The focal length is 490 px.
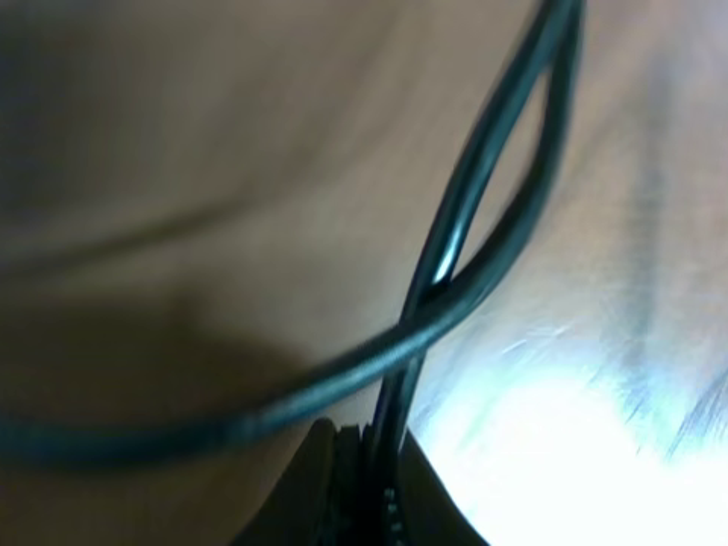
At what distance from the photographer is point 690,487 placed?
124 millimetres

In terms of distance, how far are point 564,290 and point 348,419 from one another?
0.06 m

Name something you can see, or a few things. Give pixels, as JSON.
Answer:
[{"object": "black cable", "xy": [393, 410]}]

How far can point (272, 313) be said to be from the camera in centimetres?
11.4

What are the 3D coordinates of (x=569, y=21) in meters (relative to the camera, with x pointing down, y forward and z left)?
(-0.068, 0.132, -0.055)

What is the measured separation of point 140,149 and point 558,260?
0.11m

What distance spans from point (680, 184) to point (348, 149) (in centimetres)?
9.0

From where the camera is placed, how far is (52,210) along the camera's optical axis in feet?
0.36

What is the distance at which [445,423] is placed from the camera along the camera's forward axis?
0.12 m

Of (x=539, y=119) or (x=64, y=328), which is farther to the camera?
(x=539, y=119)

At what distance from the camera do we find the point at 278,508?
0.200ft

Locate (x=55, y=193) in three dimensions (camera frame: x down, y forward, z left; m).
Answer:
(-0.018, 0.111, 0.070)

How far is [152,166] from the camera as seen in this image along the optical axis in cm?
11.4

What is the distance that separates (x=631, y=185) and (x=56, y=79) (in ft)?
0.48

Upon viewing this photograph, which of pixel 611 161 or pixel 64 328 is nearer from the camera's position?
pixel 64 328

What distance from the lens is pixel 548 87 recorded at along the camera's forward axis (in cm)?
13.0

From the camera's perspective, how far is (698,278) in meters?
0.13
